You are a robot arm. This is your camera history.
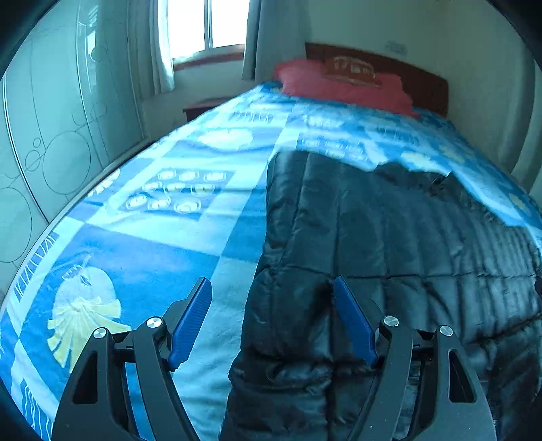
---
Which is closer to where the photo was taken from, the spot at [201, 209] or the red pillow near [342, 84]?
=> I'd say the spot at [201, 209].
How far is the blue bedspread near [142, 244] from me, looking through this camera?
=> Depth: 19.9 centimeters.
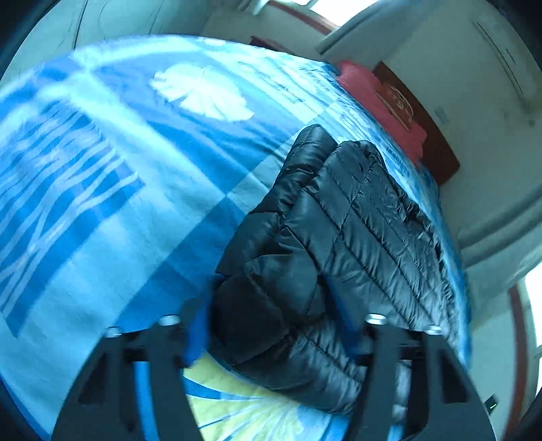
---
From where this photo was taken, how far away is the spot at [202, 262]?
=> Looks like 11.9 centimeters.
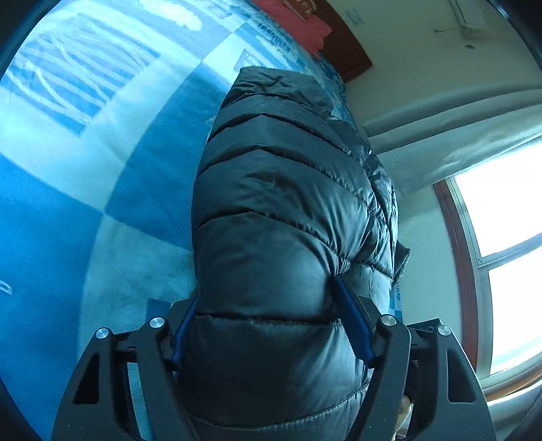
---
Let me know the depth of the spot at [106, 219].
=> The spot at [106, 219] sits about 9.3 centimeters away.
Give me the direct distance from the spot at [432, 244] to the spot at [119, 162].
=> The distance is about 90.6 centimeters.
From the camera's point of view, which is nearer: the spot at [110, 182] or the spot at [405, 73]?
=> Going with the spot at [110, 182].
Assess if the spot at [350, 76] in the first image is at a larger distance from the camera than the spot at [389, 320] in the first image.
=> yep
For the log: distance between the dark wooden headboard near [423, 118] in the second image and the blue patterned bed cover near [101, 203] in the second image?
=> I'd say 192.7 centimeters.
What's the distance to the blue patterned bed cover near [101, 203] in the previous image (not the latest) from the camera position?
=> The blue patterned bed cover near [101, 203] in the previous image (not the latest) sits about 9.4 centimeters away.
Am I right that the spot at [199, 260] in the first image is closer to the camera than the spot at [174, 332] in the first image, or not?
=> nope
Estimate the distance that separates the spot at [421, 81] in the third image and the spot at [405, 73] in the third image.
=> Just about 20.2 centimeters.
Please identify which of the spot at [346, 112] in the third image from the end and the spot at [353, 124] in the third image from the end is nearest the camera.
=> the spot at [353, 124] in the third image from the end
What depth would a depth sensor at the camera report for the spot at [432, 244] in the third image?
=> Looks like 63.2 centimeters.
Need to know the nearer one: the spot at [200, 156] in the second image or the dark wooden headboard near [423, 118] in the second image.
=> That's the spot at [200, 156] in the second image.
